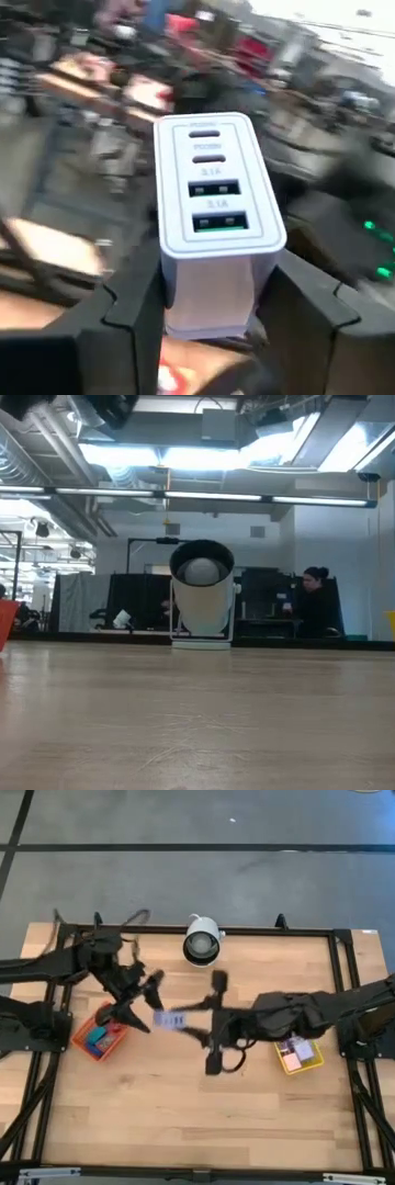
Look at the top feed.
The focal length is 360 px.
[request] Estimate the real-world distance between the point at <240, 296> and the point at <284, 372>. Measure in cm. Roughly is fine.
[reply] around 2 centimetres
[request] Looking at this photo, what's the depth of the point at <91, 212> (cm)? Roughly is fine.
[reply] around 201 centimetres
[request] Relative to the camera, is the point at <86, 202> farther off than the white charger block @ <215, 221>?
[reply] yep
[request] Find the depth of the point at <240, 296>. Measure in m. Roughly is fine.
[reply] around 0.09 metres
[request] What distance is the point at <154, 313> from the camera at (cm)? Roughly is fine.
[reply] around 8 centimetres
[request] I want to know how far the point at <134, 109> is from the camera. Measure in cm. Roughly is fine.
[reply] around 172 centimetres
